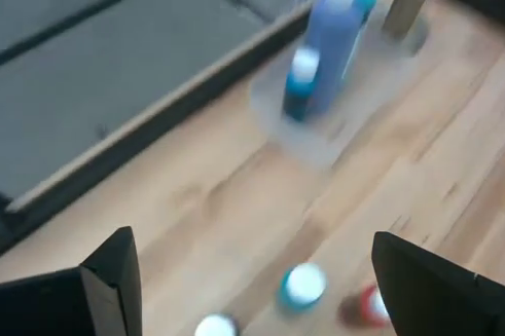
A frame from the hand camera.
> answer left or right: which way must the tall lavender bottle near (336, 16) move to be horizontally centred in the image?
left
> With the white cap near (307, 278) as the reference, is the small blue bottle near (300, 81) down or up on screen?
up
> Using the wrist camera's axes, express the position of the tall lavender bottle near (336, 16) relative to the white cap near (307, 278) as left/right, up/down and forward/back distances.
right 3.6 cm; up 23.1 cm; forward 6.8 cm
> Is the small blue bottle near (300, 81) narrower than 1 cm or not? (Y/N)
N
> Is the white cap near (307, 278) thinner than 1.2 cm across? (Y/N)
N
